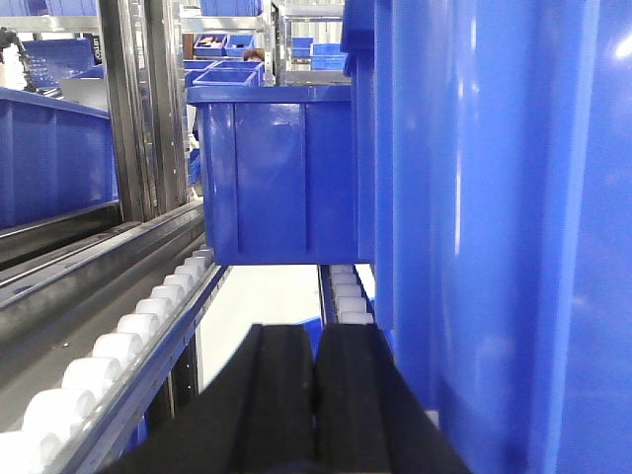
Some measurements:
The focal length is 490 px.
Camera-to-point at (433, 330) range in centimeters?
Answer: 15.8
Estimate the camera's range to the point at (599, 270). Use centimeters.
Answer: 12.9
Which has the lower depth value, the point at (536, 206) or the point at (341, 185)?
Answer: point at (536, 206)
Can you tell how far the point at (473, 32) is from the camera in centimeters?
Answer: 12.0
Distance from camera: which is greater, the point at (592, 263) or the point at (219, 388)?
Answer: point at (592, 263)
